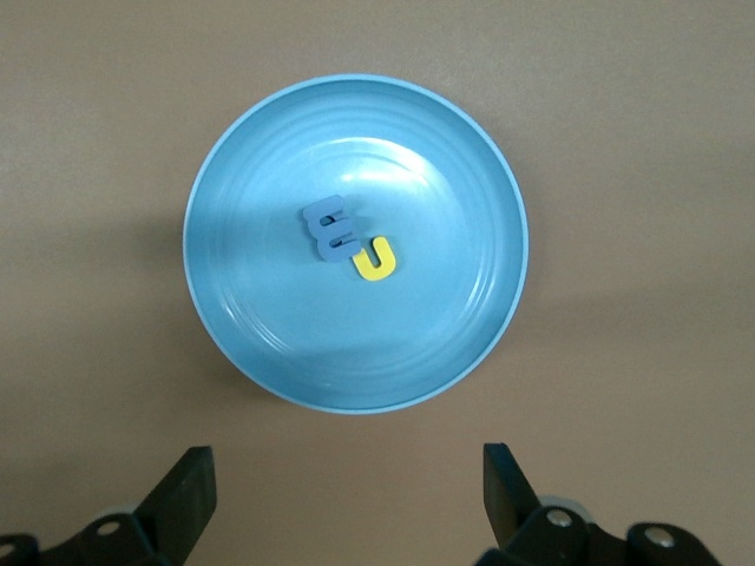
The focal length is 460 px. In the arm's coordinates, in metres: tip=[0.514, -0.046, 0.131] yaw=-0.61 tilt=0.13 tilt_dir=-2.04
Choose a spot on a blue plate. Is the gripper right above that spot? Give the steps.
Blue plate: pixel (336, 341)
Going straight down, the gripper lands at: (356, 328)
Offset right in the image ≈ -0.013 m
Offset up in the image ≈ -0.008 m
Image right, in the arm's axes = (cos(yaw), sin(yaw)) = (cos(-0.61), sin(-0.61)) = (0.820, -0.573)
Image up, in the arm's axes = (-sin(yaw), cos(yaw)) = (0.573, 0.820)
Move = offset right × image right + offset up × image up = -0.013 × (0.820, -0.573) + (-0.008) × (0.573, 0.820) = (-0.015, 0.001) m
Target = tip + move = (0.514, -0.046) + (-0.015, 0.001) = (0.499, -0.045) m
Distance to move = √((-0.015)² + 0.001²) = 0.015 m
Lined up (within 0.02 m)? 0.015 < 0.02, so yes
